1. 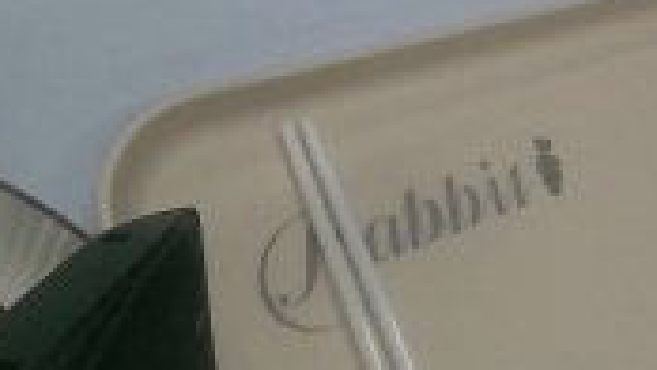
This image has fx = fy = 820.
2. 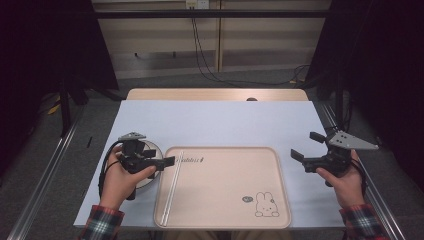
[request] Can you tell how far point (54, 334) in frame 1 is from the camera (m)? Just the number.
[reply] 0.07
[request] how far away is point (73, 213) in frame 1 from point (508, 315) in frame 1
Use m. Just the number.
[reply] 0.11
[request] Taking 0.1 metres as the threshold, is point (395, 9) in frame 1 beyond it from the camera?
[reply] yes
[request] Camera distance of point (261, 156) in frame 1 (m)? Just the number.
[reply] 0.22
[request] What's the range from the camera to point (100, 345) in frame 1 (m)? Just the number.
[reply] 0.07
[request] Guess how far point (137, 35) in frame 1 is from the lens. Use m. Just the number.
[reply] 0.23
